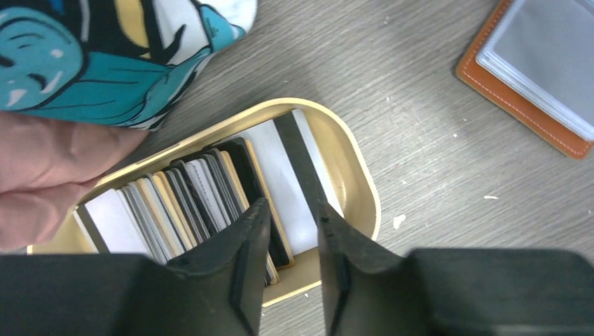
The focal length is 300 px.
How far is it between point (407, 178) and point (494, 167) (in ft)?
0.20

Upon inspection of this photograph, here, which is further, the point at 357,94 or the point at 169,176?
the point at 357,94

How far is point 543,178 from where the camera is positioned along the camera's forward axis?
0.20 meters

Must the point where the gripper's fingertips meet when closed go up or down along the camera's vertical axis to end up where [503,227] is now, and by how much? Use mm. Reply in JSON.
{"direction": "down", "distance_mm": 22}

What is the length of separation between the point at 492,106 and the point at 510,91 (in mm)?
14

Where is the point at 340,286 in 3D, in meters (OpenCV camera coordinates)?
(0.009, 0.025, 0.065)

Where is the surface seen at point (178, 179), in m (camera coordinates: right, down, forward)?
(-0.065, 0.005, 0.168)

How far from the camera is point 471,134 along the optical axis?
197 mm

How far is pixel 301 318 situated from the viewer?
0.22 meters

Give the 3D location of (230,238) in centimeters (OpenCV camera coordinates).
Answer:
(-2.0, 2.1, 9.4)

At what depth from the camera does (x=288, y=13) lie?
184mm

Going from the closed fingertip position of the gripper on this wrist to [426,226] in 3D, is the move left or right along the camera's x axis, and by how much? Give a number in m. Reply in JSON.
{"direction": "right", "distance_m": 0.092}

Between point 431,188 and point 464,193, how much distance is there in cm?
2.3

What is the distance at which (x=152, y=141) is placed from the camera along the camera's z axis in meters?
0.20

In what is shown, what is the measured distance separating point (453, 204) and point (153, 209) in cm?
19.1

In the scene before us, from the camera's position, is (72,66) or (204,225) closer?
(72,66)

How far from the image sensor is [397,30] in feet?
0.61

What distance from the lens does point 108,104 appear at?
112mm

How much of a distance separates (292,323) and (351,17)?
21.1cm

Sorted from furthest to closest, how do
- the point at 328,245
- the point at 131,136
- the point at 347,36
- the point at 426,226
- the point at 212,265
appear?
the point at 426,226, the point at 347,36, the point at 131,136, the point at 328,245, the point at 212,265

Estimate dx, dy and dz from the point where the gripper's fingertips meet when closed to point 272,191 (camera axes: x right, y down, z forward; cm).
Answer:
(-1.2, -0.5, 3.3)

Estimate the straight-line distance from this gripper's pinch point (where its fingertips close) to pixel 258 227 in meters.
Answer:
0.04

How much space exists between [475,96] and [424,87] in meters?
0.04

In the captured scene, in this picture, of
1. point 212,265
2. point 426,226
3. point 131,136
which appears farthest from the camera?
point 426,226

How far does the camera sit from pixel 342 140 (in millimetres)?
167

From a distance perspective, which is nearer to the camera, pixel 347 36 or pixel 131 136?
pixel 131 136

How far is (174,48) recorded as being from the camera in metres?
0.10
